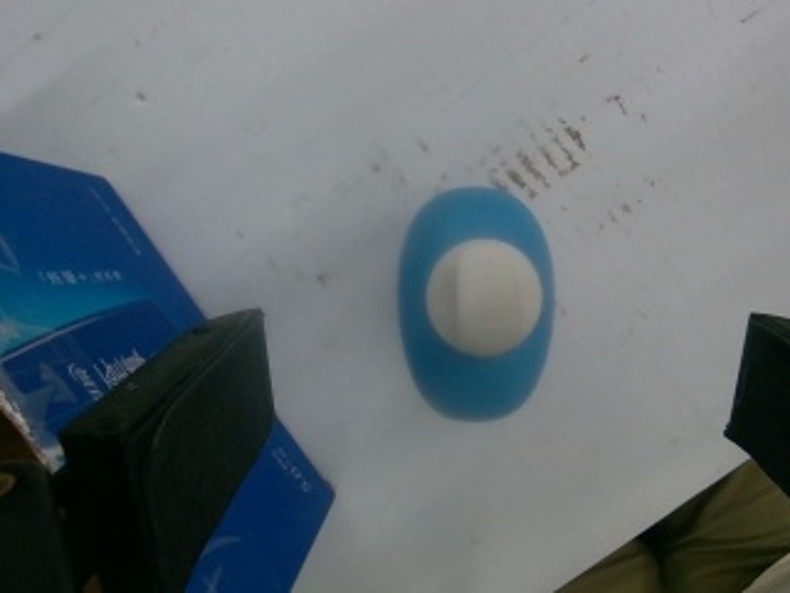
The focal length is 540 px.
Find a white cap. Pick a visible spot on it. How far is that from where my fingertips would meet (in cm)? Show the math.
Where the fingertips would meet: at (493, 332), depth ≈ 11.4 cm
White cap: at (485, 297), depth ≈ 14.5 cm
Forward = object depth − fingertip depth = 14.5 − 11.4 = 3.1 cm
Right of the fingertips ≈ 0.1 cm
Down from the fingertips ≈ -0.7 cm
Total distance = √(forward² + right² + down²) = √(3.1² + 0.1² + (-0.7)²) = 3.2 cm
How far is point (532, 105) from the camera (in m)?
0.331
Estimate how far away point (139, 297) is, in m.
0.279
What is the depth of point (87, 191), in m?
0.296
